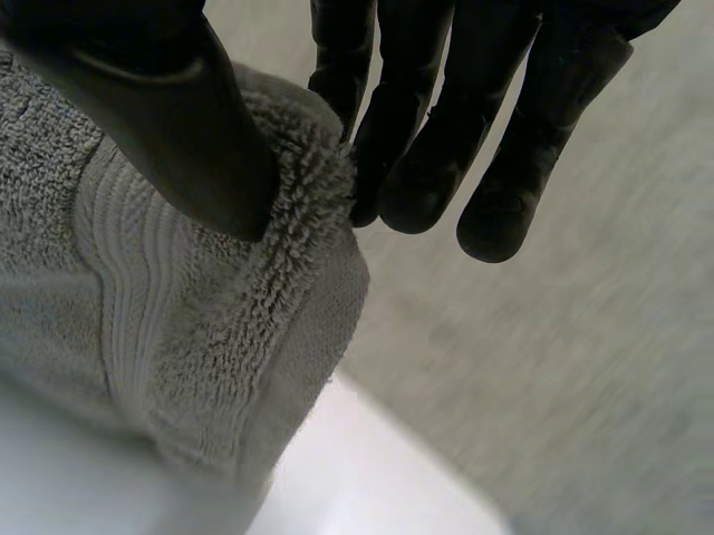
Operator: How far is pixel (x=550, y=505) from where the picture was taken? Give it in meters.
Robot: 0.630 m
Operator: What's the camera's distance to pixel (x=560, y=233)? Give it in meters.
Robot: 0.606 m
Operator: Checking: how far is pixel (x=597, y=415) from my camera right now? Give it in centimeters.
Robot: 60.5 cm
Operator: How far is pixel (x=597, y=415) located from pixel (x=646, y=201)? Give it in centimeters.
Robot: 29.9 cm
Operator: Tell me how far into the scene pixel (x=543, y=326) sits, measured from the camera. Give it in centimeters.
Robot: 62.0 cm
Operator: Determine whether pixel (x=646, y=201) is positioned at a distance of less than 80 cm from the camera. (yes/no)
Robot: yes
